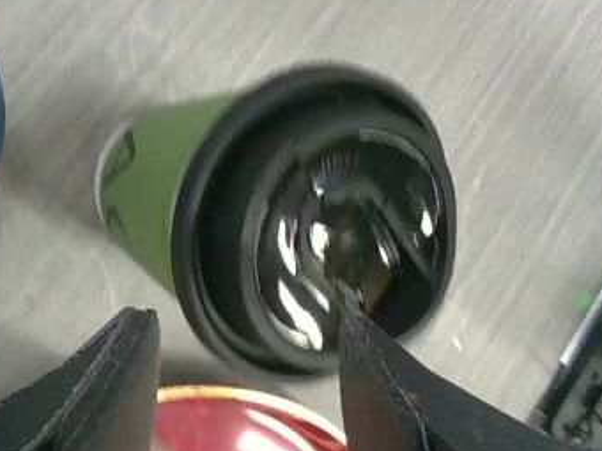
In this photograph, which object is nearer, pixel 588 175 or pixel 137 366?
pixel 137 366

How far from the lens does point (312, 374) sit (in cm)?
19.1

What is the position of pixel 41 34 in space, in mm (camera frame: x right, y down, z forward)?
(-93, -69, 245)

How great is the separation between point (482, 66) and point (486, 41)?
1.3 cm

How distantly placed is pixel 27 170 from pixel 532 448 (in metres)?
0.219

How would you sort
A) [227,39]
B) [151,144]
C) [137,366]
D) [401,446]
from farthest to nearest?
[227,39] → [151,144] → [137,366] → [401,446]

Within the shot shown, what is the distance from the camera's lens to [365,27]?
32.8 cm

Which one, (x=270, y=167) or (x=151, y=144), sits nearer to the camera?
(x=270, y=167)

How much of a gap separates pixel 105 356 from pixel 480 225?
12.51 inches

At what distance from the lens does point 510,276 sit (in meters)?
0.421

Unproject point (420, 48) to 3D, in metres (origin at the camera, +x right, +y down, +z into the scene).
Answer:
(0.059, -0.088, 0.350)

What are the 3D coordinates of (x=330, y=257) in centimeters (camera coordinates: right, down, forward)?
(0.7, 0.8, 18.0)

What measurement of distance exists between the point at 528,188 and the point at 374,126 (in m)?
0.264

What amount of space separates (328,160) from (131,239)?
86 mm

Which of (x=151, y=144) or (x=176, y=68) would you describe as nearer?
(x=151, y=144)

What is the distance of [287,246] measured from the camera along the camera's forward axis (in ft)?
0.566

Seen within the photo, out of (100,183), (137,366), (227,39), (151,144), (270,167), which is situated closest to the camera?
(137,366)

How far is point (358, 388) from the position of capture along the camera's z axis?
11.5cm

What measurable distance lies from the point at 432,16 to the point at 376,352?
0.274 metres

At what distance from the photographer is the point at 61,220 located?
260 millimetres

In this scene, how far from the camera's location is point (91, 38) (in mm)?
256

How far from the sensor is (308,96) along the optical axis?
17.8 centimetres

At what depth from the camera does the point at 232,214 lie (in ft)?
0.545
